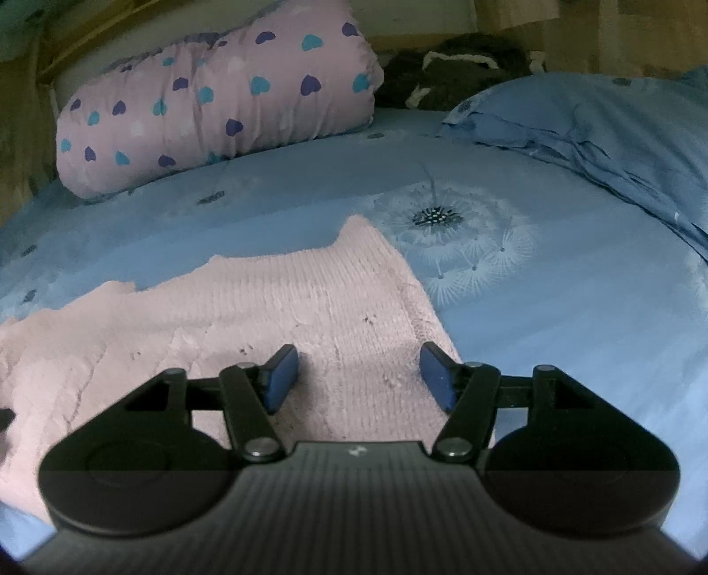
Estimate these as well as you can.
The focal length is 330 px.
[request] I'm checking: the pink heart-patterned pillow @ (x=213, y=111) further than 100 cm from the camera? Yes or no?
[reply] No
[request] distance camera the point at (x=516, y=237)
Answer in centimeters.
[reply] 25.5
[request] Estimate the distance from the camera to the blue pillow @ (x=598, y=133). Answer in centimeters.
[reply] 33.0
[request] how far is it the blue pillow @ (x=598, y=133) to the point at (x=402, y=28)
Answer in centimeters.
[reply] 99.2
